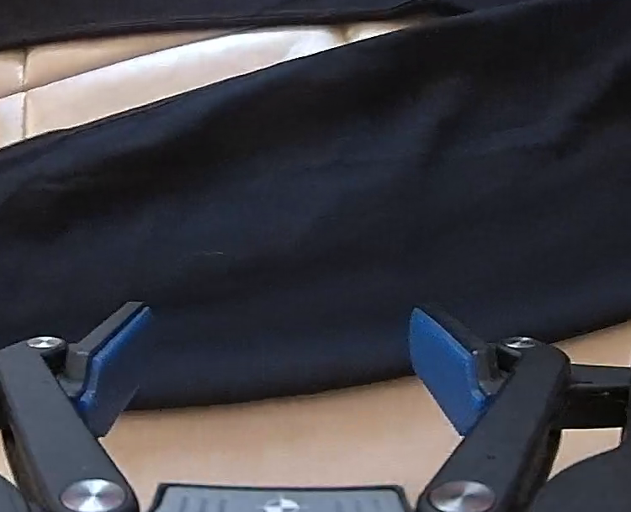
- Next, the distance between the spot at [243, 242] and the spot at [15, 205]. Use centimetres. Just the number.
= 12.4
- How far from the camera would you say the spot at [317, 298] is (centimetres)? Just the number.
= 27.7
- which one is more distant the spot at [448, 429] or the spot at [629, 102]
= spot at [629, 102]
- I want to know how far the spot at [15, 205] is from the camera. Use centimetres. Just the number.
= 30.1
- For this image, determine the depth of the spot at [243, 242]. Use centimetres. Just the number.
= 29.0
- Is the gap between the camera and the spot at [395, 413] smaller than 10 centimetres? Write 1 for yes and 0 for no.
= 0
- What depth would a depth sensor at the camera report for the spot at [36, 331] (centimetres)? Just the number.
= 27.7
